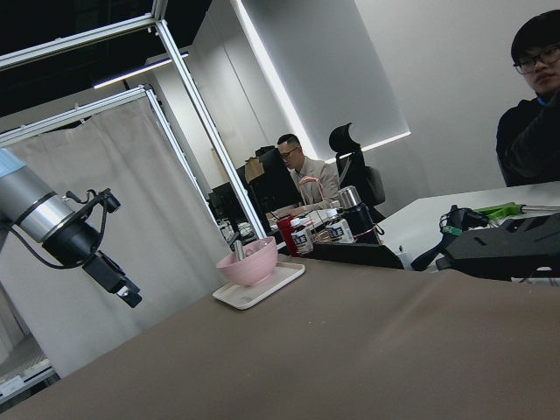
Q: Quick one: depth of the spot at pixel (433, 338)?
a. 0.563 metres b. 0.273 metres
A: a
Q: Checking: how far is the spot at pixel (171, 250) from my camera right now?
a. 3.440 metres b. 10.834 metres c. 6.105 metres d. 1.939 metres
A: d
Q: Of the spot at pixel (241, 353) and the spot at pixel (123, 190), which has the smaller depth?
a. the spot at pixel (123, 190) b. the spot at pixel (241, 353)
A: b
